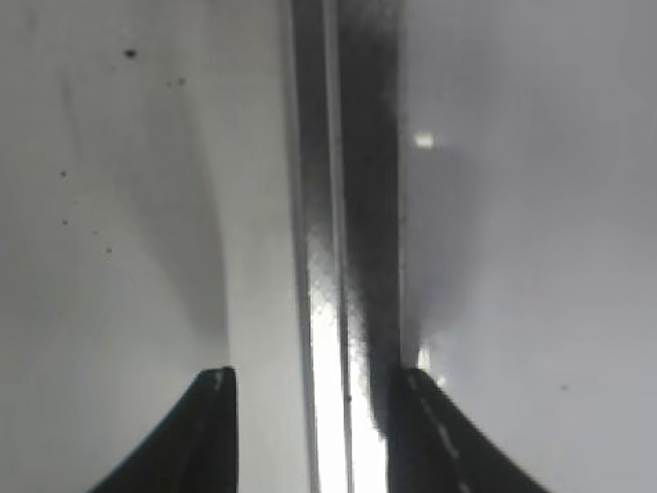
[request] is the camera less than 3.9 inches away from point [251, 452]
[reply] nope
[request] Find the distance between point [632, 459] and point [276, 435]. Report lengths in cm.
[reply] 7.1
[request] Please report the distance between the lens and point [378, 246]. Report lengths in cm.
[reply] 12.1
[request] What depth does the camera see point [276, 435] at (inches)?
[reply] 5.4
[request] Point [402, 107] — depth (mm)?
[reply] 112
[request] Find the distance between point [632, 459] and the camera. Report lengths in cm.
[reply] 14.1
